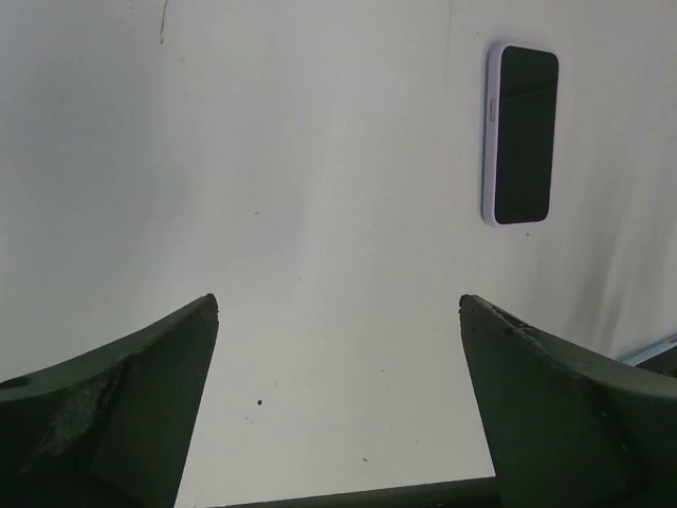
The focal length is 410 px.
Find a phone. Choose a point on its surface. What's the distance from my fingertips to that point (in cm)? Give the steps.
Where the fingertips would meet: at (337, 306), depth ~ 14.9 cm
Phone: at (523, 74), depth ~ 34.3 cm
Forward = object depth - fingertip depth = 34.3 - 14.9 = 19.4 cm
Right of the fingertips ~ 15.3 cm
Down from the fingertips ~ -17.0 cm
Distance = sqrt(forward**2 + right**2 + down**2) = sqrt(19.4**2 + 15.3**2 + (-17.0)**2) = 30.0 cm
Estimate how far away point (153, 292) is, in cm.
25.8
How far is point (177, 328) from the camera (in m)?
0.115
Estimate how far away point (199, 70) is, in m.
0.250
